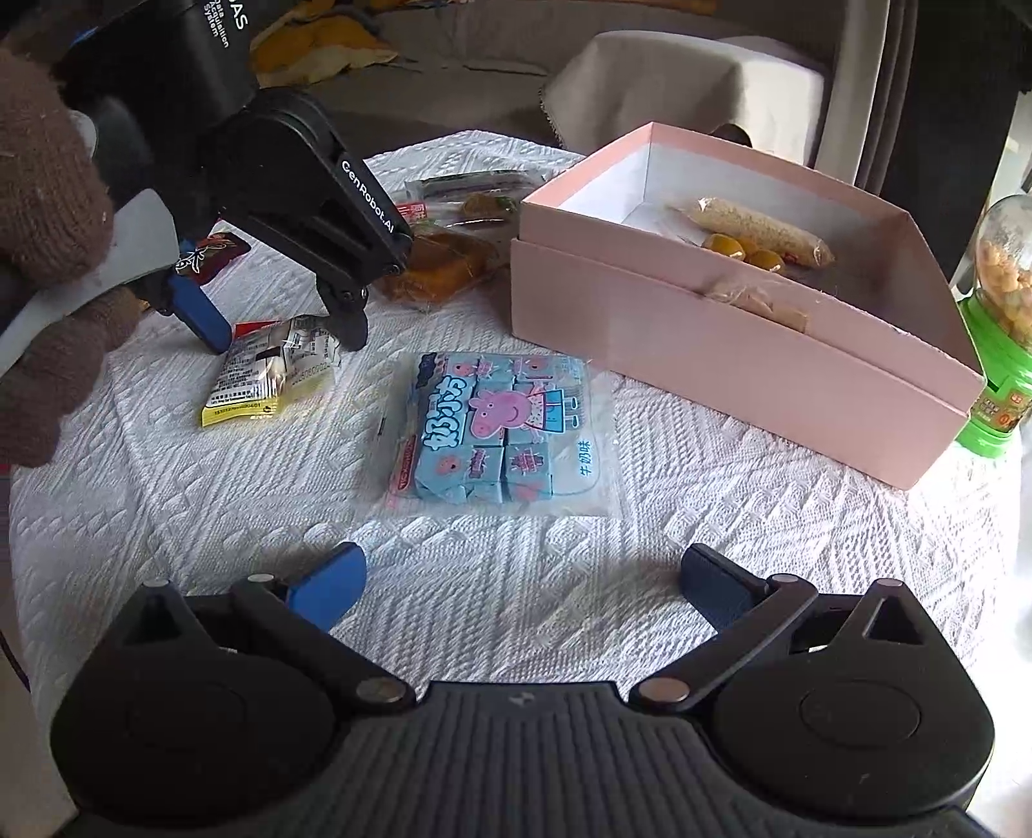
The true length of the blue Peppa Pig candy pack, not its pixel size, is 91 mm.
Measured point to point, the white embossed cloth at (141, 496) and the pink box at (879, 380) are 305 mm apart.
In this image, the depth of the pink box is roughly 140 mm.
